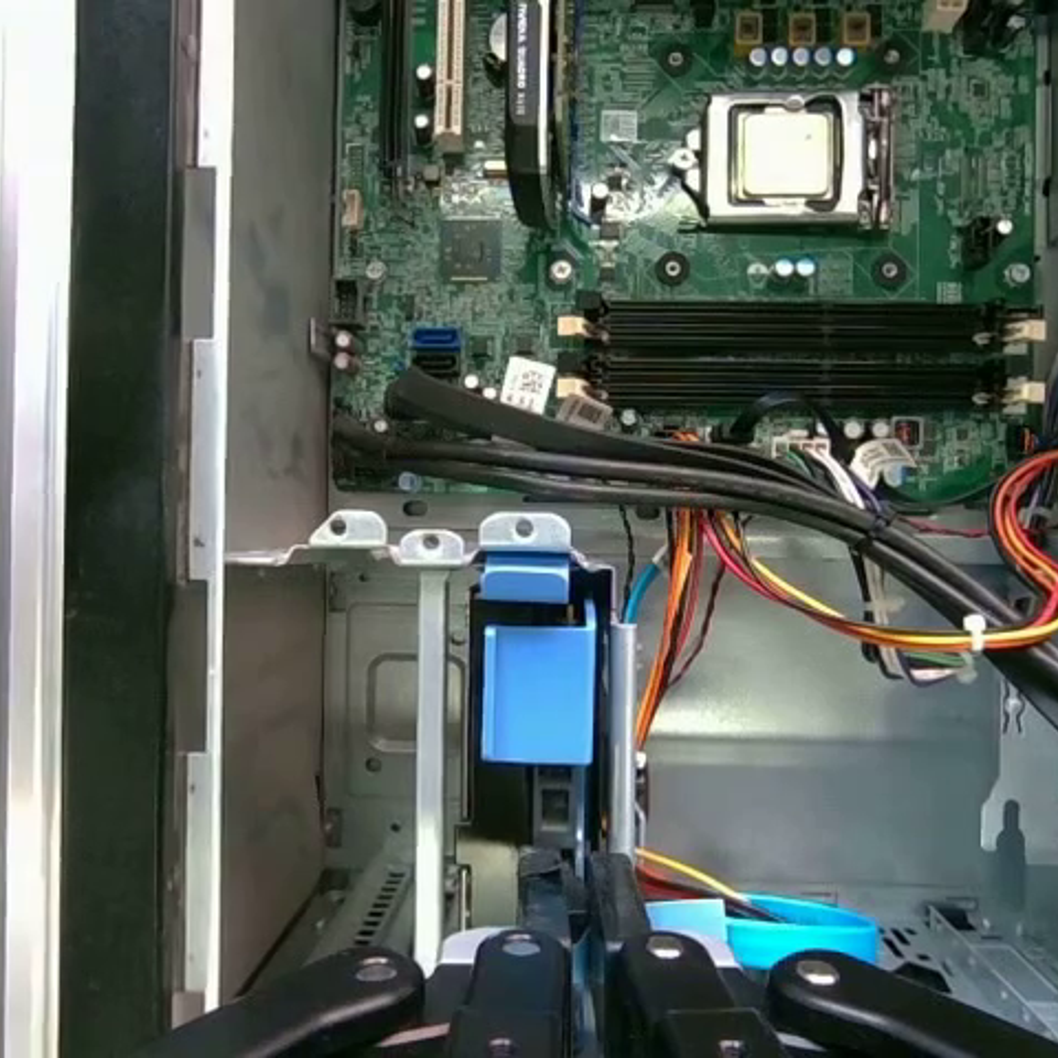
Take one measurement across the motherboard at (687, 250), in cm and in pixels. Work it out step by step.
True size ≈ 24.5 cm
Opposite edges: (336, 250), (1034, 250)
Apparent size = 1034 - 336 = 698 px
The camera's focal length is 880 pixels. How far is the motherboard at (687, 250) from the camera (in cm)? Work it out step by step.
Depth = focal length × true size / apparent size = 880 × 24.5 / 698 = 30.9 cm
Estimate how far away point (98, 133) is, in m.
0.154
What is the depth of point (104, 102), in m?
0.154
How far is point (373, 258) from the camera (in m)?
0.311
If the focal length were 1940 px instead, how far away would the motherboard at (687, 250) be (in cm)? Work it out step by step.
Depth = focal length × true size / apparent size = 1940 × 24.5 / 698 = 68.1 cm
